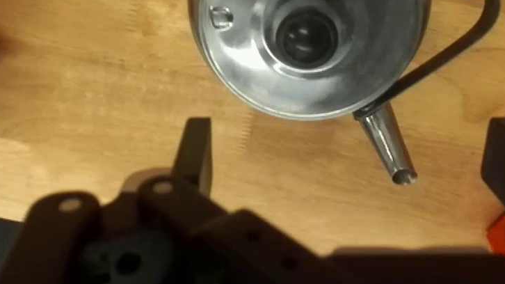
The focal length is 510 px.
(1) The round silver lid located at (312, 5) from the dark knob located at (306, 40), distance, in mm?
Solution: Approximately 14 mm.
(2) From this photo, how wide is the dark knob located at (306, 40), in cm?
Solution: I'd put it at 2.5 cm.
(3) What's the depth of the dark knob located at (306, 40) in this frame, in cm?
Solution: That's 20.8 cm.
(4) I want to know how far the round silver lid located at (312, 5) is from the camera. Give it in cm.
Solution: The camera is 20.8 cm from the round silver lid located at (312, 5).
